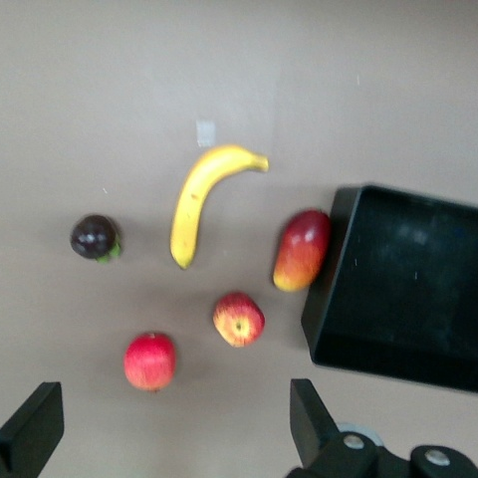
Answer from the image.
Cropping away the upper part of the picture bit by bit, which of the banana or the red apple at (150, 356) is the last to remain? Format: JSON Answer: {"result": "the red apple"}
In a mirrored, selfie-style preview of this shot, which way from the banana is the dark purple fruit at (93, 239): left or right? Format: JSON Answer: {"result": "right"}
Someone behind the camera is looking at the banana. Which way should they turn their head to see the red apple, right or left? Format: JSON Answer: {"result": "left"}
To push the red apple out of the shot without it ever being centred, should the camera turn left or right? Format: JSON Answer: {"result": "right"}
